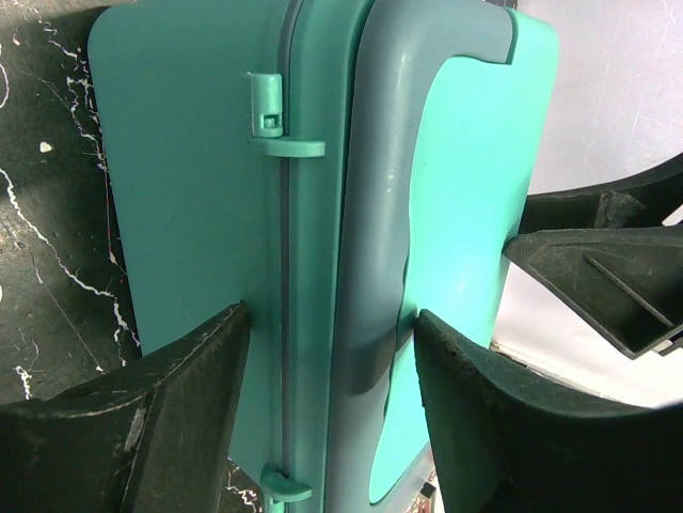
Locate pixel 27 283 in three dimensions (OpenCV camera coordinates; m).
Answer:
(-0.137, 0.011, 0.185)

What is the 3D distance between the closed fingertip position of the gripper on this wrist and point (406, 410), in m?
0.052

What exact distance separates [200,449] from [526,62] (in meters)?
0.163

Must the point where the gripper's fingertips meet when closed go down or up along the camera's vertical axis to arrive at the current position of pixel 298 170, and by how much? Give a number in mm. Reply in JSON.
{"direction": "up", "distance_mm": 41}

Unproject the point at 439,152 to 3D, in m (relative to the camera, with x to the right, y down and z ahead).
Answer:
(0.030, -0.030, 0.118)

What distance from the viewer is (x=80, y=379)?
0.220m

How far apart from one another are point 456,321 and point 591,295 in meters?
0.079

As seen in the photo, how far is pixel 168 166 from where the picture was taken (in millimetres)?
148

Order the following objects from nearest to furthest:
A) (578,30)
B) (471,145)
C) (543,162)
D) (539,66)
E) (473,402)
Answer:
1. (473,402)
2. (471,145)
3. (539,66)
4. (578,30)
5. (543,162)

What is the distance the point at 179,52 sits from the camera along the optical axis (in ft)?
0.414

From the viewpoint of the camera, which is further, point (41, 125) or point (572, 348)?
point (572, 348)

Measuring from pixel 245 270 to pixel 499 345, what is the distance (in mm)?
914

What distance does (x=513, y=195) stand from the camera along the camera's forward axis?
190mm

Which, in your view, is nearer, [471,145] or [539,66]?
[471,145]

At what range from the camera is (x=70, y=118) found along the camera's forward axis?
17.9 centimetres

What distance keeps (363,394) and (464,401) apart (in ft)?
0.163

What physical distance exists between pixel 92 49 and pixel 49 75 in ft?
0.072

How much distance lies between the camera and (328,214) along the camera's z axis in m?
0.107

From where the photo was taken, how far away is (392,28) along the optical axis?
90mm

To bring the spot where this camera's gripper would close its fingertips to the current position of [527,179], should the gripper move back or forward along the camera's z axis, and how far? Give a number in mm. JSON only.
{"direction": "forward", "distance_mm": 52}

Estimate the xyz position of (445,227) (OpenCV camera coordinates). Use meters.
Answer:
(0.037, -0.011, 0.138)

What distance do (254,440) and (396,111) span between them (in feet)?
0.438

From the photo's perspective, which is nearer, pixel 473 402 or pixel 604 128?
pixel 473 402

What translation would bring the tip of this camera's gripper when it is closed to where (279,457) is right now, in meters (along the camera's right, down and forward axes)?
(-0.019, 0.055, 0.006)

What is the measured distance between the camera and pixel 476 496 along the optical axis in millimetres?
79

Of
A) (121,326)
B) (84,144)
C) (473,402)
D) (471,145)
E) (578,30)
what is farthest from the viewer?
(578,30)

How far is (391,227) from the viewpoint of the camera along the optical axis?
10.9 centimetres
